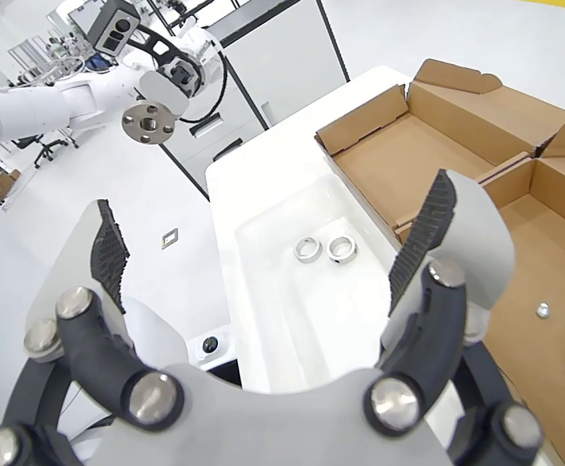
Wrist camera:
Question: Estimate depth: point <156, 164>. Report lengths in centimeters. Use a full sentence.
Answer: Point <156, 164> is at a depth of 258.1 cm.

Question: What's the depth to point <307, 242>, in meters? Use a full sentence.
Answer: Point <307, 242> has a depth from the camera of 0.581 m.

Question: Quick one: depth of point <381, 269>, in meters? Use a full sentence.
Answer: Point <381, 269> appears at a camera distance of 0.496 m.

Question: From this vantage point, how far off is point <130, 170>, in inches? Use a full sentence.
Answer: The distance from the camera to point <130, 170> is 108.4 in.

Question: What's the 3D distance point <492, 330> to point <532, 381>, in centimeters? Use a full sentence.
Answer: The distance separating point <492, 330> and point <532, 381> is roughly 6.0 cm.

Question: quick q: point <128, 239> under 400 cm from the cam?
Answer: yes

